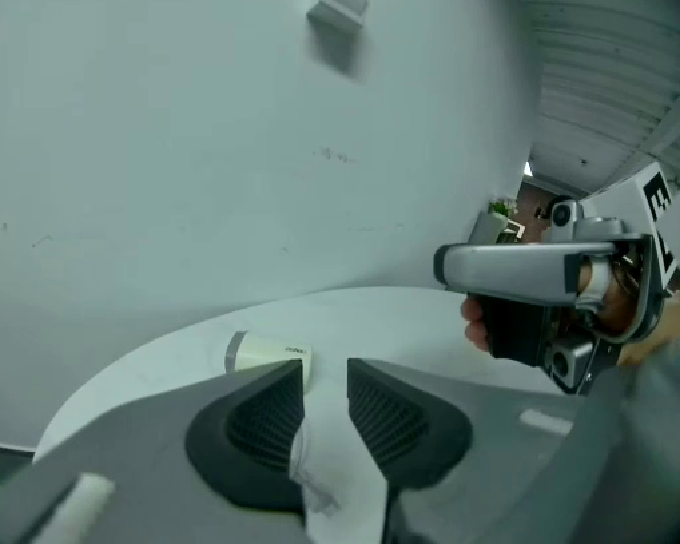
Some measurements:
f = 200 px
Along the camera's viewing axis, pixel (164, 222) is 22.4 cm out.
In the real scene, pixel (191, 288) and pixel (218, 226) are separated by 12.3 cm, point to point.
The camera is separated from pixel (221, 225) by 27.9 cm.
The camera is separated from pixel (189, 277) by 28.6 cm.
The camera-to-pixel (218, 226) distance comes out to 27.7 cm.
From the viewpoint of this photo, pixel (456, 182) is 62.1 cm away.
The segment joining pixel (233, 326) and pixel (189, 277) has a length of 11.9 cm.
